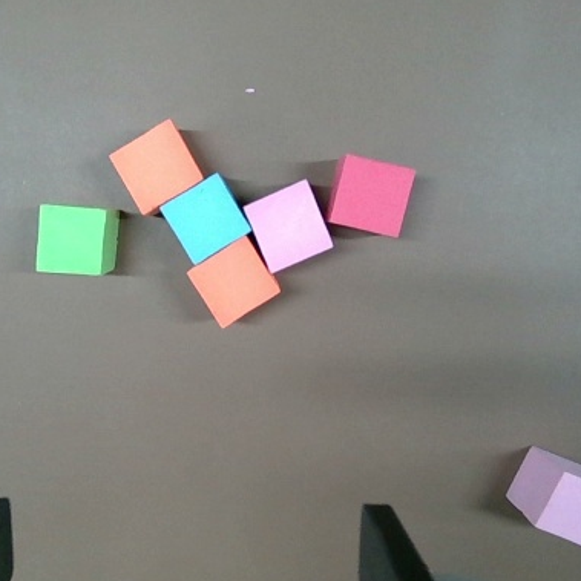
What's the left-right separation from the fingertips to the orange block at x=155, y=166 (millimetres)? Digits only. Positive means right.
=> -50
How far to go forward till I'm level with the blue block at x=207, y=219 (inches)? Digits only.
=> 14
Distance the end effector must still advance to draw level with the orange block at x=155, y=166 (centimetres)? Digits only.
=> 37
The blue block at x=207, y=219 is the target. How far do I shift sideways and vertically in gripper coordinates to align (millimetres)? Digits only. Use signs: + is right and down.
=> -5, -109
